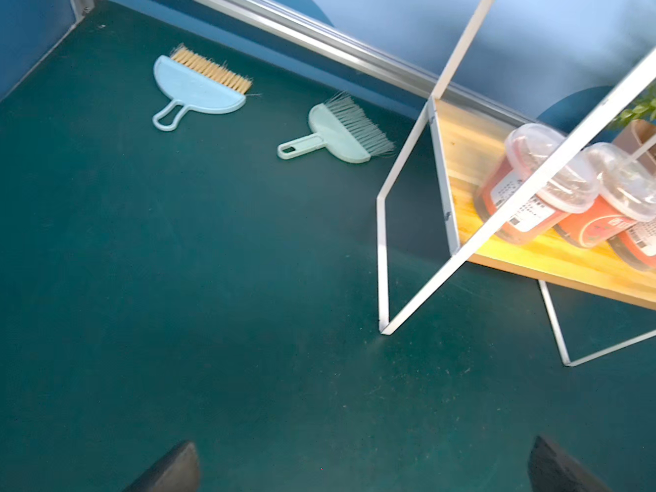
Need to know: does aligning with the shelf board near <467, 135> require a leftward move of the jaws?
no
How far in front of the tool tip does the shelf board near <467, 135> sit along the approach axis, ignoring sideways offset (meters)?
0.291
